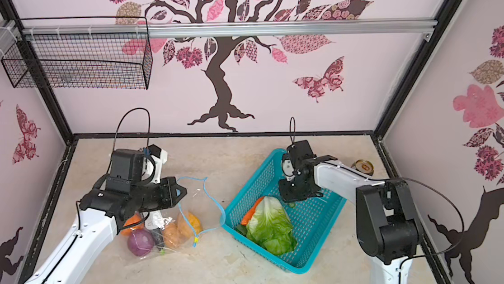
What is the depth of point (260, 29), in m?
0.943
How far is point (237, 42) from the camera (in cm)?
100.4
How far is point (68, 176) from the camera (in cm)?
112.8
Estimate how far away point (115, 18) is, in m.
0.933
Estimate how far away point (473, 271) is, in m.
0.860
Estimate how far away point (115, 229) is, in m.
0.574
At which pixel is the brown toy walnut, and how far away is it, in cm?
(171, 233), 91.4 cm
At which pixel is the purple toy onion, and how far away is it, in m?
(140, 241), 0.898 m
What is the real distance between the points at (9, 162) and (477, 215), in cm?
127.3
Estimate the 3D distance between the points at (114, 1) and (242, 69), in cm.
43.2
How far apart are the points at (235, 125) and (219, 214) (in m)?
0.479
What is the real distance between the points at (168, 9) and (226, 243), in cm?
68.4
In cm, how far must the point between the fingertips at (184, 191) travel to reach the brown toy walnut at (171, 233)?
16.2
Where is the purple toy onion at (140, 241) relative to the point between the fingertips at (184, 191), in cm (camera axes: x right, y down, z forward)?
-12.8, 14.4, 8.0
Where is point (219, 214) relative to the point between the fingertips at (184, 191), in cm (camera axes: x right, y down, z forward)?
8.8, 6.6, 4.6
